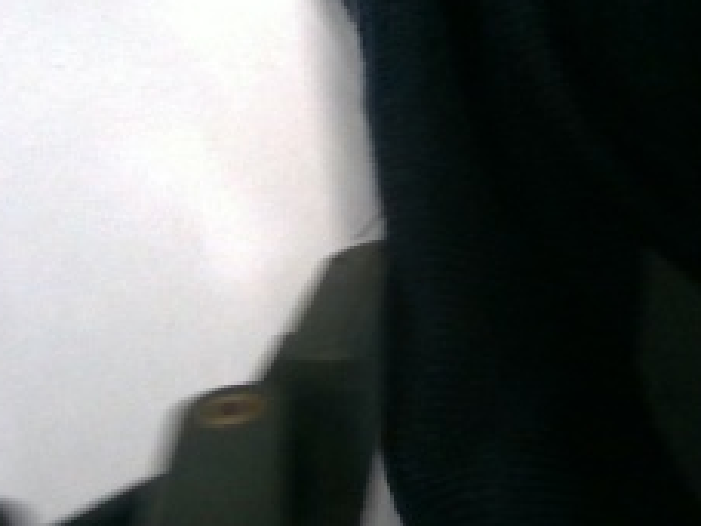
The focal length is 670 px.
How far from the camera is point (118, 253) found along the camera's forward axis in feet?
0.414

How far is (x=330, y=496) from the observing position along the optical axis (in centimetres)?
7.6

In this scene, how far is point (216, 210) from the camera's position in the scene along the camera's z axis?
0.128 metres

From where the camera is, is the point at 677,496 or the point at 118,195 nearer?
the point at 677,496

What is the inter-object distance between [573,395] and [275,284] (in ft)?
0.184

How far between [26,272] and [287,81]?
5.9 centimetres

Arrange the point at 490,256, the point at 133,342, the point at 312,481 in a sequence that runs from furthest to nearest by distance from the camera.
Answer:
1. the point at 133,342
2. the point at 490,256
3. the point at 312,481

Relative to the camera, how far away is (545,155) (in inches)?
3.84

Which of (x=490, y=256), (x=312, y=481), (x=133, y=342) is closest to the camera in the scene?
(x=312, y=481)

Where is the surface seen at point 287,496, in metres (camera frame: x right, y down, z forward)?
(-0.005, 0.021, 0.062)

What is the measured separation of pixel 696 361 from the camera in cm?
7.6

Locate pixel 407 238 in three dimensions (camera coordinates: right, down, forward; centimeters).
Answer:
(0.8, -0.4, 9.7)

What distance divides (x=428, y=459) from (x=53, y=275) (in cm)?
7.6

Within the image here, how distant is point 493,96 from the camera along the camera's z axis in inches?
4.05

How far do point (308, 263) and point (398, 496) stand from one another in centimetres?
4.8

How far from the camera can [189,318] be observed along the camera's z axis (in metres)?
0.120

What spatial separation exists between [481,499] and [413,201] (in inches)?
1.67

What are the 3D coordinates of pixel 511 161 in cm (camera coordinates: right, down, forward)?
(2.5, -1.6, 10.1)

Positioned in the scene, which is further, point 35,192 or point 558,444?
point 35,192

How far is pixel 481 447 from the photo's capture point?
0.284 feet

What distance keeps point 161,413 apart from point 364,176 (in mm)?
52

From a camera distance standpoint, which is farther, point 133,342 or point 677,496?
point 133,342

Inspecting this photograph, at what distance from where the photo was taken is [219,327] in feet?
0.391
